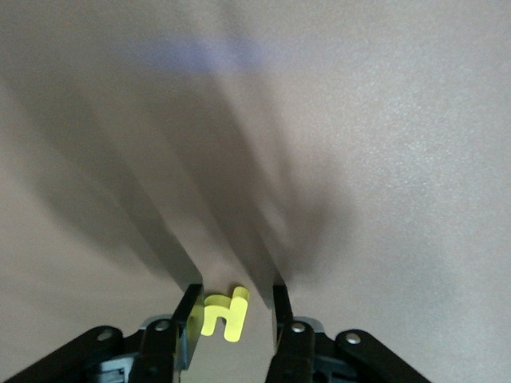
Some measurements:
| L/R offset from the jaws to the small yellow foam letter | left 0.003m |
| vertical fingertip jog to the small yellow foam letter in wrist frame | up 0.006m |
| the small yellow foam letter observed depth | 0.155m |
